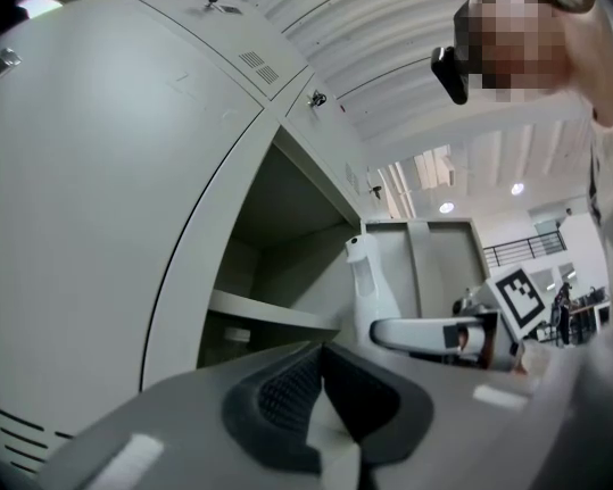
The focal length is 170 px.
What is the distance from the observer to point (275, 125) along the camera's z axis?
194mm

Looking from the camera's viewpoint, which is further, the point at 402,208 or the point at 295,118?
the point at 402,208

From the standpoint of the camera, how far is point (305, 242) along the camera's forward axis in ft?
1.564

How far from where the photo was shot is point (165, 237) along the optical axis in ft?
0.281

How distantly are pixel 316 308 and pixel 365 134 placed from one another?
1.648 m

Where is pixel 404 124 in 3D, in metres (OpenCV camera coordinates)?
(0.817, -1.050, 1.186)

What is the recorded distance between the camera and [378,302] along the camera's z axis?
16.6 centimetres

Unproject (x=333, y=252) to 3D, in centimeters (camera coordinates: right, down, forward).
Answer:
(6.3, 1.8, 39.4)

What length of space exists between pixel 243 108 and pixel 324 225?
0.314m

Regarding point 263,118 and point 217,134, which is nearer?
point 217,134

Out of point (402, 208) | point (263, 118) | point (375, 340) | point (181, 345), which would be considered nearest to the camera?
point (181, 345)

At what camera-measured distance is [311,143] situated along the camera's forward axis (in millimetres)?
258

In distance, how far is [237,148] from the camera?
5.58 inches

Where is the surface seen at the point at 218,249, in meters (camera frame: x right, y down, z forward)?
(-0.060, 0.003, 0.112)

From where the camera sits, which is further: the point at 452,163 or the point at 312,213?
the point at 452,163

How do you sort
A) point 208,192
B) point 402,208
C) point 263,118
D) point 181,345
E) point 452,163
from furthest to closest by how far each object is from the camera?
point 402,208 > point 452,163 > point 263,118 > point 208,192 > point 181,345

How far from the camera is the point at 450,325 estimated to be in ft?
0.358

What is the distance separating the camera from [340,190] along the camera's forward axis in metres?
0.301

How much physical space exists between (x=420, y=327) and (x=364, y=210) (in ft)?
1.017

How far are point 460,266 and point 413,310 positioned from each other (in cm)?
13.6

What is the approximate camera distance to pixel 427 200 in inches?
160.47

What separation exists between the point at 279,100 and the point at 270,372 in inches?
12.24

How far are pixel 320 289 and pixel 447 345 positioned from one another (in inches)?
11.24
